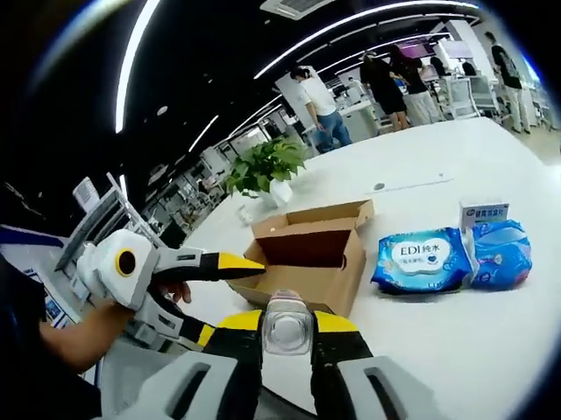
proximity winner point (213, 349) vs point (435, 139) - Point (213, 349).
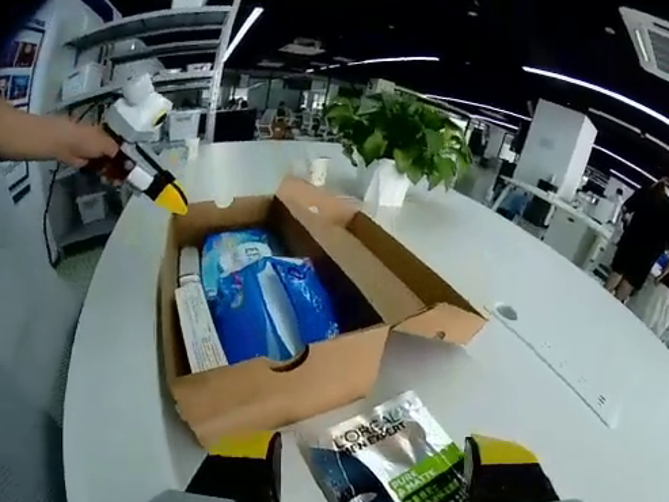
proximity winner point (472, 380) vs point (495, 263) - Point (472, 380).
